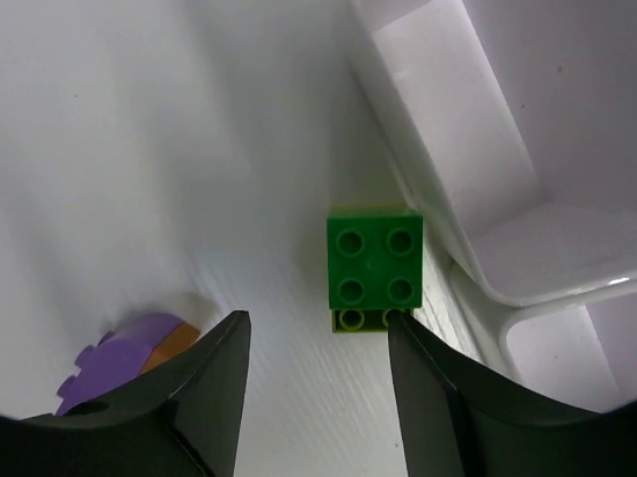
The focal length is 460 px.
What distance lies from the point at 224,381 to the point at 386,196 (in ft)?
0.345

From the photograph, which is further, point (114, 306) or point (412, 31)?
point (114, 306)

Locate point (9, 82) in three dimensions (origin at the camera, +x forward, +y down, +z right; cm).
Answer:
(18.6, -6.2, -12.4)

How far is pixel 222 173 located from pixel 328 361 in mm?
92

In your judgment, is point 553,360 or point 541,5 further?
point 553,360

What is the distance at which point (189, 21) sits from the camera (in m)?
0.178

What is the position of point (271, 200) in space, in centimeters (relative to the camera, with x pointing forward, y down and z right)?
(18.7, -1.5, -1.9)

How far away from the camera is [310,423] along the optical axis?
20.2 centimetres

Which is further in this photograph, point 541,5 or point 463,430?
point 541,5

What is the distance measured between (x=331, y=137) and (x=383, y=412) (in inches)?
4.78

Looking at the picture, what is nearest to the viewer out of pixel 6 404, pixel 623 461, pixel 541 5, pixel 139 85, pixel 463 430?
pixel 623 461

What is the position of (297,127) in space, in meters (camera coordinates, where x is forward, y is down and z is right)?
(0.182, -0.043, -0.008)

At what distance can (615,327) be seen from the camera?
179mm

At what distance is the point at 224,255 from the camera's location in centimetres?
19.2

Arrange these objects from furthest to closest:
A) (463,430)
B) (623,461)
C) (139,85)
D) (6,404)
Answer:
(6,404), (139,85), (463,430), (623,461)

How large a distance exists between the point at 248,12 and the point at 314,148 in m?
0.057

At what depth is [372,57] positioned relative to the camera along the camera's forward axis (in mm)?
175

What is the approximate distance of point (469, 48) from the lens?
0.172m

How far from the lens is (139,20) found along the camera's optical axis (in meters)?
0.179

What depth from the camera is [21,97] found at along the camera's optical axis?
0.611 feet

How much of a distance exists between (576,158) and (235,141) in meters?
0.125

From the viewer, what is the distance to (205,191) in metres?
0.188

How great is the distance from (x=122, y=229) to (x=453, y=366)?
0.152 m
